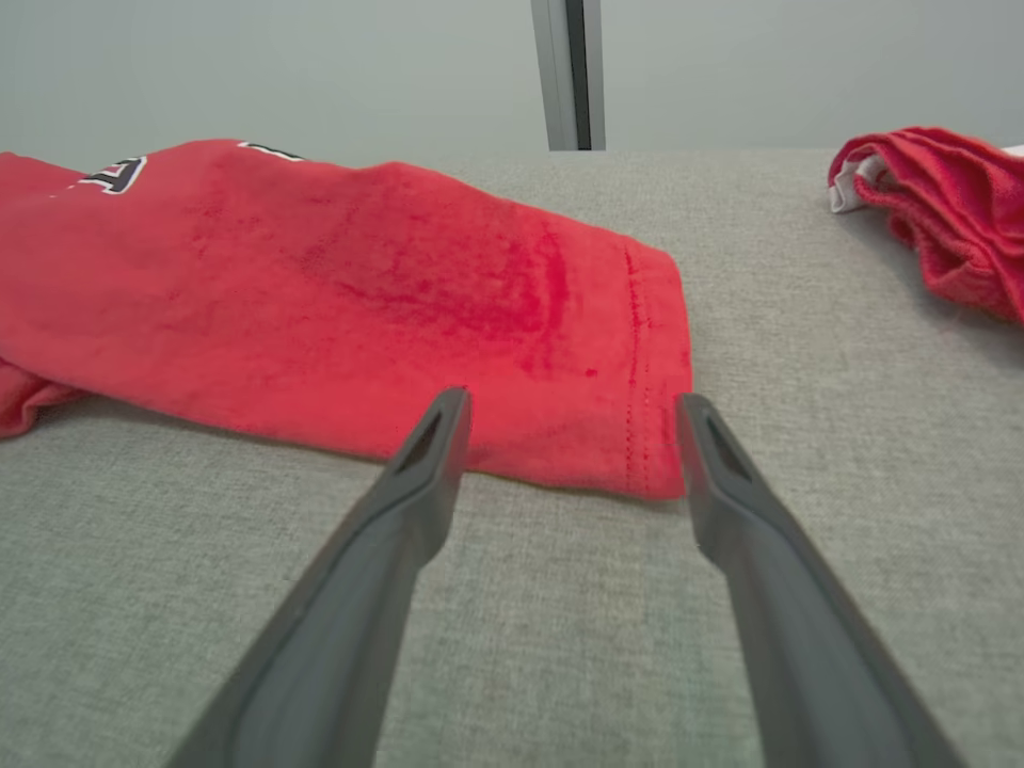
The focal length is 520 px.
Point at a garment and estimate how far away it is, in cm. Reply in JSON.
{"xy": [252, 289], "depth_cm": 17.1}
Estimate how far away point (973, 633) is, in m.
0.109
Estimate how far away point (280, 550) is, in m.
0.138
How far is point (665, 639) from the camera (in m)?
0.115
